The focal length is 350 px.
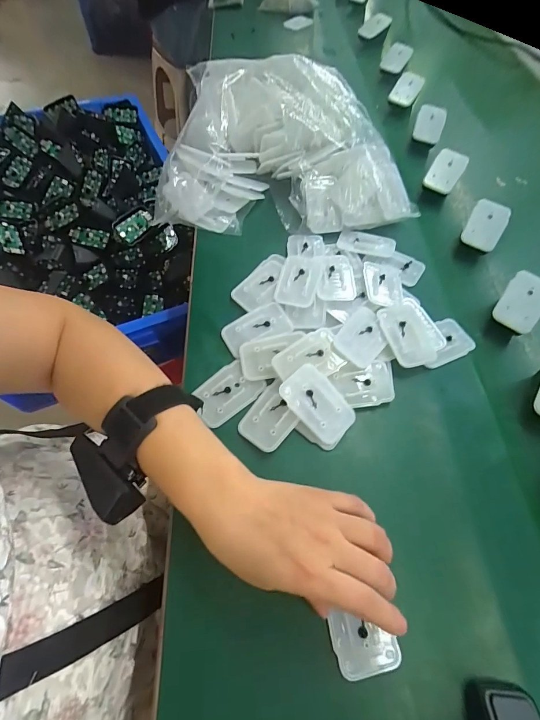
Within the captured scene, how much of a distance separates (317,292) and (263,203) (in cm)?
17.0

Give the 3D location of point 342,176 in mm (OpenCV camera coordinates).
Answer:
(86, -218, 418)

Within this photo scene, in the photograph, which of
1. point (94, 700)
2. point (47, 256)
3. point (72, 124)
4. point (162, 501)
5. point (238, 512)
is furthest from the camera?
point (72, 124)

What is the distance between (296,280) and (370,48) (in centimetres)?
61.8

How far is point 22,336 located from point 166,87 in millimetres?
1365

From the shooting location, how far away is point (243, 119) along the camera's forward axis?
471 millimetres

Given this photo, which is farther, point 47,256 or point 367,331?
point 47,256

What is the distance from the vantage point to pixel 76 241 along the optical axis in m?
0.578

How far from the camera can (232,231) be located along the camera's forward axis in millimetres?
440

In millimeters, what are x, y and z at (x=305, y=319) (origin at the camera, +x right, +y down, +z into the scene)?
(37, -41, 363)

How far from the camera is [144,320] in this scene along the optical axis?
51.2 cm

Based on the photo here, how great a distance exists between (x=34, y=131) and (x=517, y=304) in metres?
0.838

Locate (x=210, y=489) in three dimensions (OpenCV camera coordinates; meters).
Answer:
(-0.040, 0.086, 0.235)

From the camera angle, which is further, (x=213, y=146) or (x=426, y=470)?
(x=213, y=146)

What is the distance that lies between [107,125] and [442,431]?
781 mm

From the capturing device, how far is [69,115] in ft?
2.190

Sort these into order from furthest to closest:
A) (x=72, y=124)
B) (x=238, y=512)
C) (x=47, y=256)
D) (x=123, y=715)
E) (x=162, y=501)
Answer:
(x=72, y=124), (x=47, y=256), (x=162, y=501), (x=123, y=715), (x=238, y=512)

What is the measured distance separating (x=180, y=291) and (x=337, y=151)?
0.324 metres

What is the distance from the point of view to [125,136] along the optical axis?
27.20 inches

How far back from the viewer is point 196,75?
0.530 m

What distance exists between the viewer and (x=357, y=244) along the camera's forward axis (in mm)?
422

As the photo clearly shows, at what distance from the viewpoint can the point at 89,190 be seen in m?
0.621

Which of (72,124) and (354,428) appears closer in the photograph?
(354,428)
